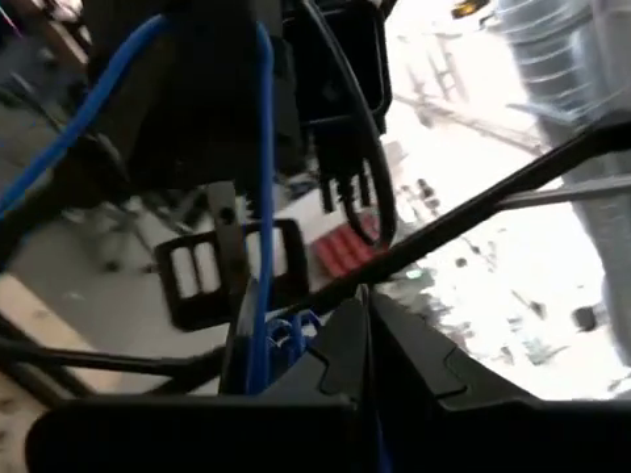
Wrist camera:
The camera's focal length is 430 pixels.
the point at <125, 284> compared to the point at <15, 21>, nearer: The point at <15, 21>.
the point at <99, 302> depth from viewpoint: 2.2 m.
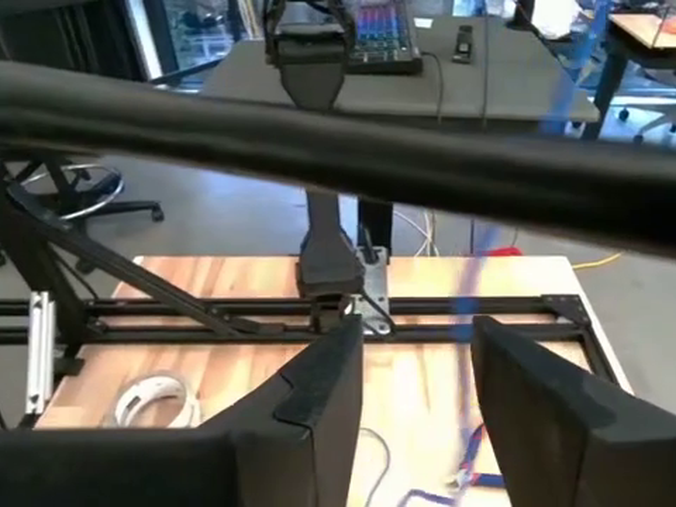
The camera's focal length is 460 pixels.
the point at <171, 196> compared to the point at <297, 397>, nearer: The point at <297, 397>.
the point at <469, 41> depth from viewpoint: 0.9 m.
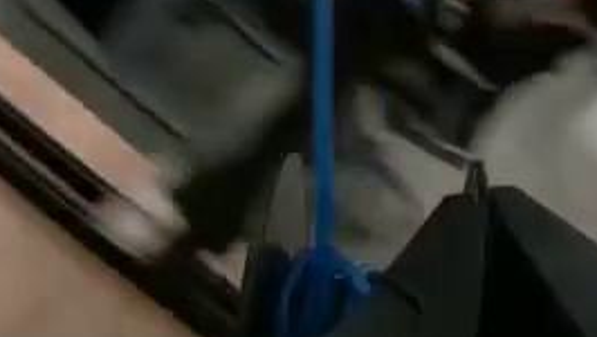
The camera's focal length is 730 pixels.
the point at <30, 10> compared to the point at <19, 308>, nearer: The point at <19, 308>.
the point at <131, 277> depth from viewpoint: 0.8 m.
